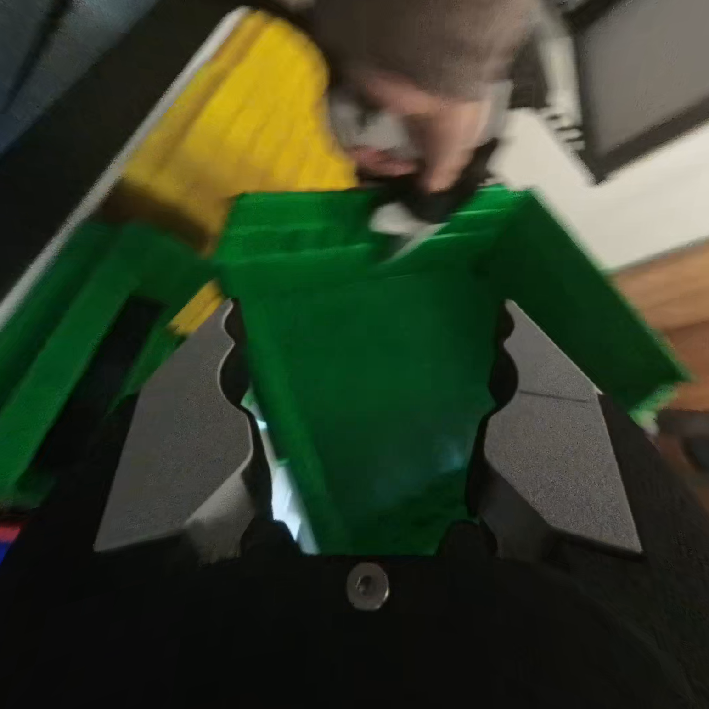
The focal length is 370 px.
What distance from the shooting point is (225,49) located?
17.99 inches

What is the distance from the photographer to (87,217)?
11.76 inches

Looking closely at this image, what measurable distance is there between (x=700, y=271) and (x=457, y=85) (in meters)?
2.08

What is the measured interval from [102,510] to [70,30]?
660mm

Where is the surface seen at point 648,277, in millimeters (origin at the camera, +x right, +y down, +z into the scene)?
(1386, -372, 1649)

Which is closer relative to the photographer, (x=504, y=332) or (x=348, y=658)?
(x=348, y=658)

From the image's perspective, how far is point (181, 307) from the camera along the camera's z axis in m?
0.44

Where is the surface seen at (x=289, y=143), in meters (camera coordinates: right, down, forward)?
(-0.073, -0.243, 0.409)

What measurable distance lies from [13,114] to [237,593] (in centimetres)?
84.8

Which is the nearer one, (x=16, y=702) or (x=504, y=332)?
(x=16, y=702)

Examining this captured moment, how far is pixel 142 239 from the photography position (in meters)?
0.29

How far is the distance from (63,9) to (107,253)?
1.359 feet

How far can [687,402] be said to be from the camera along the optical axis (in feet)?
5.87

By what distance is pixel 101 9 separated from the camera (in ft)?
1.43

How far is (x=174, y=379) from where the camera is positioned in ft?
0.31

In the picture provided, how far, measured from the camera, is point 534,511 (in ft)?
0.21

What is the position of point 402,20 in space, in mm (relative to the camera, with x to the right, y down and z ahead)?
(18, -125, 128)

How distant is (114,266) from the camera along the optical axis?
0.28 metres

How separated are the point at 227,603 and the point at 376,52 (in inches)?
7.11

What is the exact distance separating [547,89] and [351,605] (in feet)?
1.00
